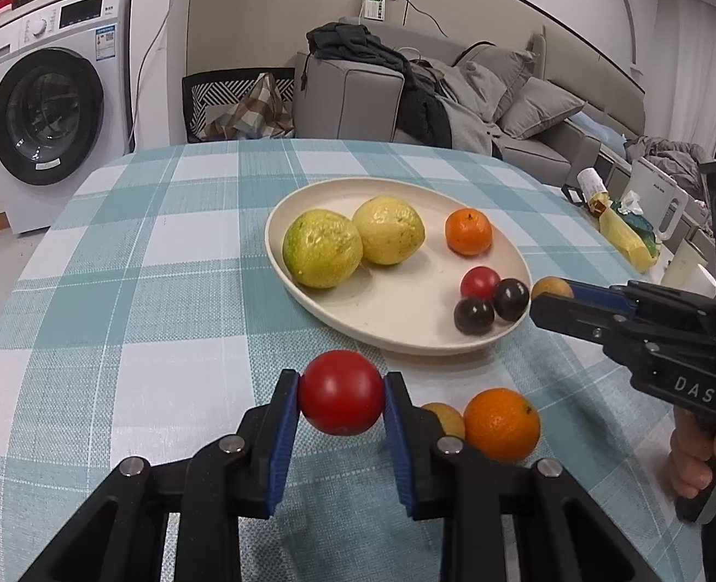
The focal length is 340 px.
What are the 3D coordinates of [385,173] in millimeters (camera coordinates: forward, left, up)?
(387, -34, 141)

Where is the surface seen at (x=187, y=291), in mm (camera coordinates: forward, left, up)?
(197, 110, 0)

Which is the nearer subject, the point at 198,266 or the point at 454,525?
the point at 454,525

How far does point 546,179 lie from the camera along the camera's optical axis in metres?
1.248

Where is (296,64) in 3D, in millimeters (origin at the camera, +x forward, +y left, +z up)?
(1224, 255, 998)

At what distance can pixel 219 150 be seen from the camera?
37.9cm

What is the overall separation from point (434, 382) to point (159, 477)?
0.148m

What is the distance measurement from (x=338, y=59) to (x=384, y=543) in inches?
42.74

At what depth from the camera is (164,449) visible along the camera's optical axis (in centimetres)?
12.3

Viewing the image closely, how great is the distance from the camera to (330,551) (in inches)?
4.19

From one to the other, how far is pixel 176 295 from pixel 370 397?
150 mm

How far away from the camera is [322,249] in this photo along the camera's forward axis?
0.598 ft

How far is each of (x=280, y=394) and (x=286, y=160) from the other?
0.337m

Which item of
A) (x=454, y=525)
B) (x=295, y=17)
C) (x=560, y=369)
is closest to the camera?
(x=454, y=525)

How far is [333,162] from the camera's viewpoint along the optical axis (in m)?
0.391

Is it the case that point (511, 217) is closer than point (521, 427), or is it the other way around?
point (521, 427)

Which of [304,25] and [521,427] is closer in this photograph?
[521,427]

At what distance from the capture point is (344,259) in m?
0.189

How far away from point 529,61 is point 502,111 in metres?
0.270

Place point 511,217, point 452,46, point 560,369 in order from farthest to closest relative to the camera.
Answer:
1. point 452,46
2. point 511,217
3. point 560,369

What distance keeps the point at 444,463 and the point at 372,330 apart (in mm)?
125

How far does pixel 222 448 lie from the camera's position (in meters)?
0.074

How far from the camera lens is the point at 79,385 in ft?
0.427
